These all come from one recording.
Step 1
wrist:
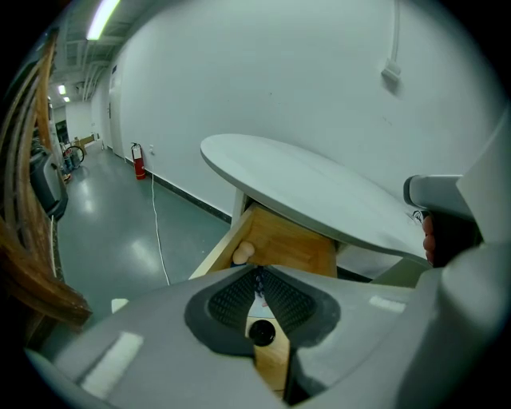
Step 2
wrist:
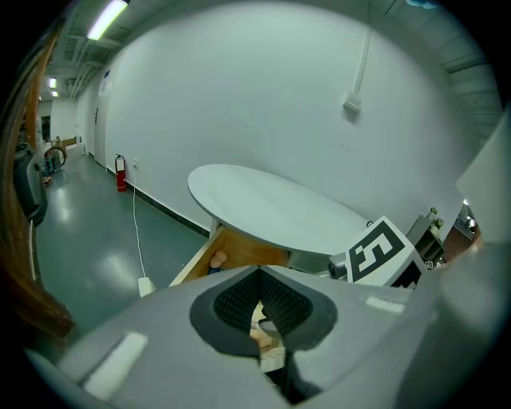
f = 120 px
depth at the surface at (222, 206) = 23.0 cm
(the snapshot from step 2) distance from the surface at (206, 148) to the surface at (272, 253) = 76.2 cm
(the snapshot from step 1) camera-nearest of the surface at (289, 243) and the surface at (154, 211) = The surface at (289, 243)
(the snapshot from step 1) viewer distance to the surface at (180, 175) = 99.8 cm
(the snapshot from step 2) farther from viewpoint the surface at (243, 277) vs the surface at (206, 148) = The surface at (206, 148)
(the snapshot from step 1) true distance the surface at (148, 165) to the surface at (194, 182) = 86.0 cm
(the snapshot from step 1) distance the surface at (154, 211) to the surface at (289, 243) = 122.9 cm
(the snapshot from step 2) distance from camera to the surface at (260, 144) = 66.0 cm
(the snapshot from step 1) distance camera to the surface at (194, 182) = 96.5 cm
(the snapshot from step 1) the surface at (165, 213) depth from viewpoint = 96.5 cm
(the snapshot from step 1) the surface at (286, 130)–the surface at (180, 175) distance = 97.7 cm
